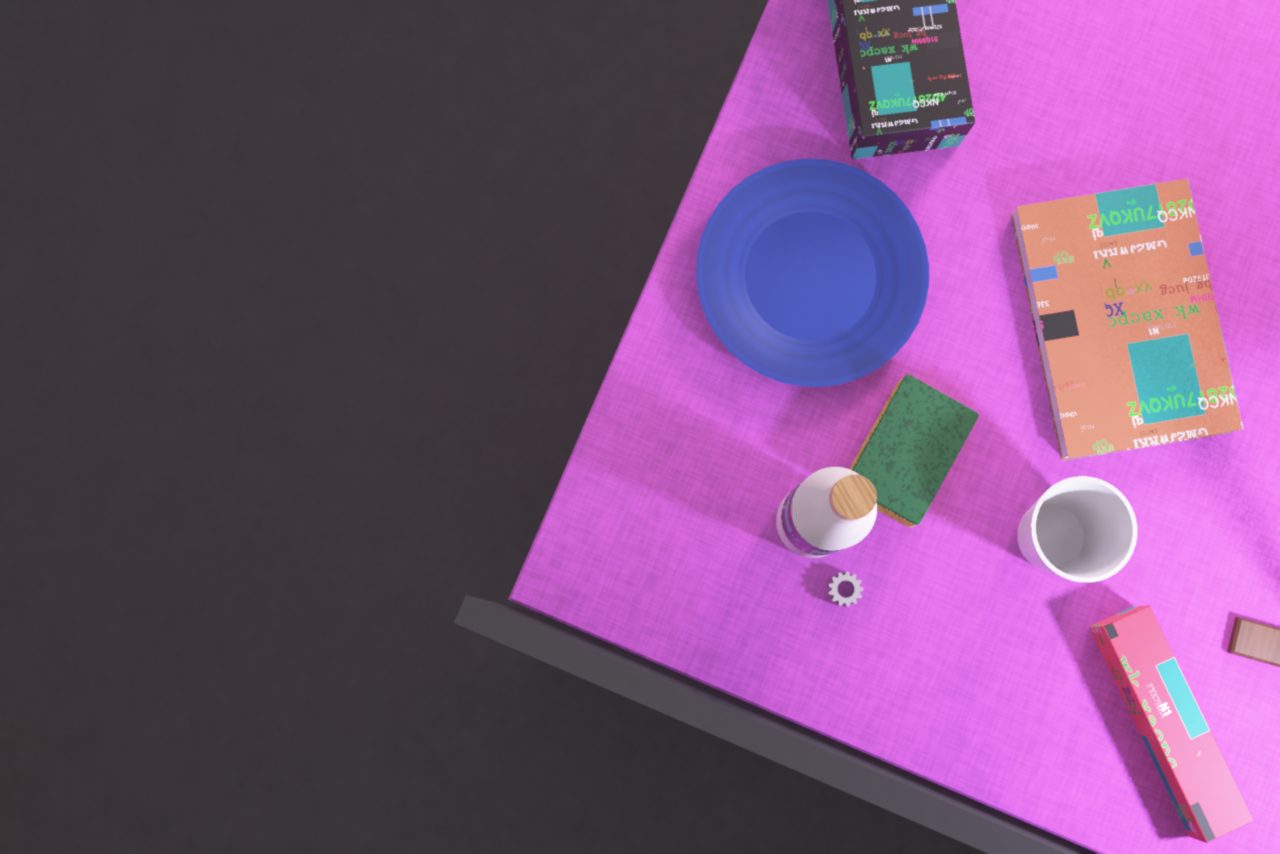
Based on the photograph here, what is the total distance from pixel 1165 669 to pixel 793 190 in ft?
1.597

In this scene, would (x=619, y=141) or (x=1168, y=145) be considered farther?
(x=619, y=141)

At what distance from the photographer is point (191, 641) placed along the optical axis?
7.116 feet

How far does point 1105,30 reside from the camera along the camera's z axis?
52.45 inches

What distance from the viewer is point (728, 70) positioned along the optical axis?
2.286m

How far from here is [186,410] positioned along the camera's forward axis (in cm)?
221.1

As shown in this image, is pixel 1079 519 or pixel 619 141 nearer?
pixel 1079 519

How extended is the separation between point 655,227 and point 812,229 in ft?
3.173

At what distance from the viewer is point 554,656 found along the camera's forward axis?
40.74 inches

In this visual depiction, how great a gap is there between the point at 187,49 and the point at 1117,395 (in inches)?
61.09

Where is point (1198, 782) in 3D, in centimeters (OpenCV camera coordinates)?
(43.4, 27.6, 121.1)

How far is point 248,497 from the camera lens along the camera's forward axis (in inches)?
86.46

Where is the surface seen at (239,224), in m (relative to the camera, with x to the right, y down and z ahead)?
(-0.578, -0.292, 2.248)

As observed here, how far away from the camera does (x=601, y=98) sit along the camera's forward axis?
2.278m

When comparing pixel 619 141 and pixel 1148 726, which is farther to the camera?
pixel 619 141

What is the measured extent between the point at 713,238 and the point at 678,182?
0.995m

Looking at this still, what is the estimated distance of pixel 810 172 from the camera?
129.6cm

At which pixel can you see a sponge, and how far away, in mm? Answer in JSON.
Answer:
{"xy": [913, 448], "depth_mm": 1245}

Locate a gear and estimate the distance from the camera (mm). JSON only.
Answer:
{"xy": [854, 589], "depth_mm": 1255}
